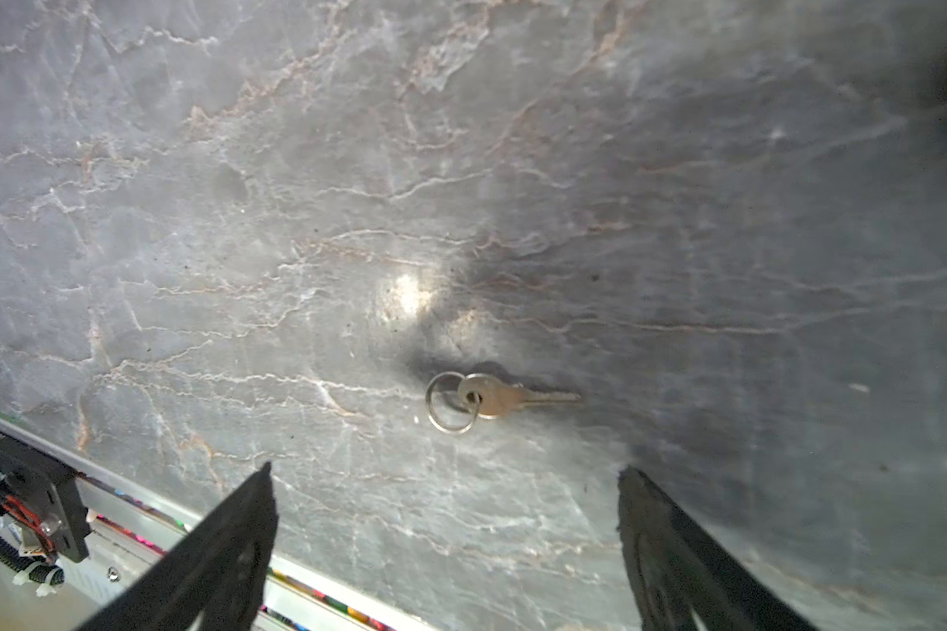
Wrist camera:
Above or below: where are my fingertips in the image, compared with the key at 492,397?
Below
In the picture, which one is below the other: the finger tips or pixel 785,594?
Pixel 785,594
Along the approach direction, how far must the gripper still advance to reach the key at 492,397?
Approximately 0.9 in
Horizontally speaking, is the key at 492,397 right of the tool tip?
Yes
